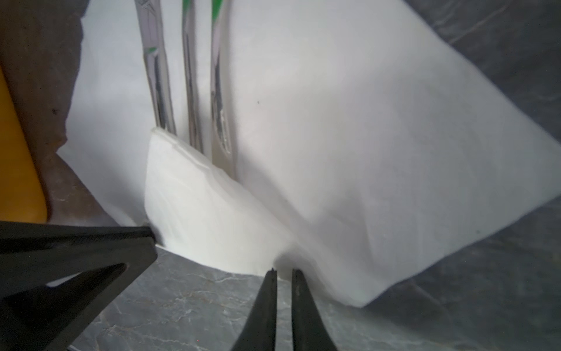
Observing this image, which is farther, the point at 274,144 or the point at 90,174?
the point at 90,174

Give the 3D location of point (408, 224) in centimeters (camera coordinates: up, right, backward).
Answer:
(-2.0, 4.7, -7.5)

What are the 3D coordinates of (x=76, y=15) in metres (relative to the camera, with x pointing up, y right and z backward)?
(0.087, -0.125, -0.120)

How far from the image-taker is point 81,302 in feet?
0.35

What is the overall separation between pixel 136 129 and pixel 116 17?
5.5 cm

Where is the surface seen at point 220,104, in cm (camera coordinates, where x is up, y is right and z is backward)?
(2.8, -2.9, -9.2)

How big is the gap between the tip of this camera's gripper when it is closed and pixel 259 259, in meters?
0.01

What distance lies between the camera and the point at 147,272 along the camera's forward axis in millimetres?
154

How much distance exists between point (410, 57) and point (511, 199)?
5.3 centimetres

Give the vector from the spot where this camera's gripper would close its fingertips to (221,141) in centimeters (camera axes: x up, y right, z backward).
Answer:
(6.3, -2.9, -0.1)

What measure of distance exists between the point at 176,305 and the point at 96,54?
166mm

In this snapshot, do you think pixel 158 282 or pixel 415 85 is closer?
pixel 415 85

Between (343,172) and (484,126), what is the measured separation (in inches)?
1.73

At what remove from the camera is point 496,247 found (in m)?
0.07

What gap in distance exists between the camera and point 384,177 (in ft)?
0.24

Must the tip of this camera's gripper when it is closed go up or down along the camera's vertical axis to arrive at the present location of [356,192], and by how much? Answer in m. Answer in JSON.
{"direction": "up", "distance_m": 0.042}

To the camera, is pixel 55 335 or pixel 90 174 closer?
pixel 55 335

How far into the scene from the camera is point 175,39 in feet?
0.31

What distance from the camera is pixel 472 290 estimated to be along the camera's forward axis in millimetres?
74

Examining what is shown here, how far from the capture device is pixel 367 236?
0.08 metres

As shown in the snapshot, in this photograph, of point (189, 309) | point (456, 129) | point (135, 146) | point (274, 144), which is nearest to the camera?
point (456, 129)

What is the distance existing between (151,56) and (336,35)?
0.09 metres

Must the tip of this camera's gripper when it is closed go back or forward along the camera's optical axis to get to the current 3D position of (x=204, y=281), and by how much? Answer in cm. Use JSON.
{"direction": "forward", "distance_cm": 3.5}

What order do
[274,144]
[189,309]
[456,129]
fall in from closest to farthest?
[456,129], [274,144], [189,309]

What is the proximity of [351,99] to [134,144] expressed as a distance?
126 mm

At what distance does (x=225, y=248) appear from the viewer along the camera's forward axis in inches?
4.32

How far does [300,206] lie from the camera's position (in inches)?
3.49
